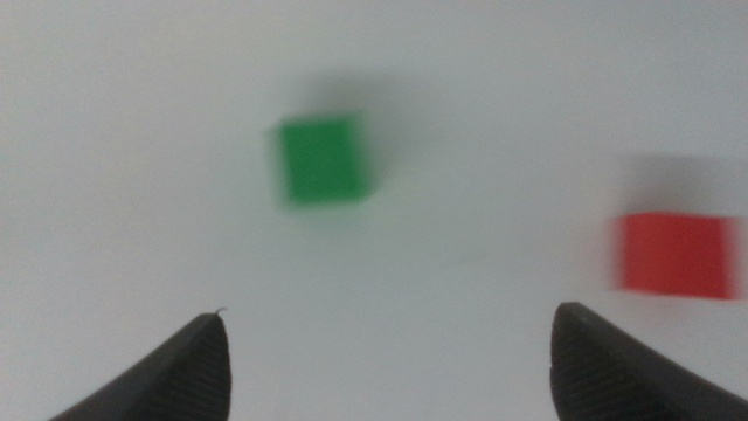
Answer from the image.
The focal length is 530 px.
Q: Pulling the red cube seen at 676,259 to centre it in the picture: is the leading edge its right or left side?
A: left
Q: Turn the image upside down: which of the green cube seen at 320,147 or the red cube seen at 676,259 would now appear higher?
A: the red cube
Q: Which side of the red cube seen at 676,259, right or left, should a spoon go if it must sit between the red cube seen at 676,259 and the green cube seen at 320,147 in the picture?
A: left
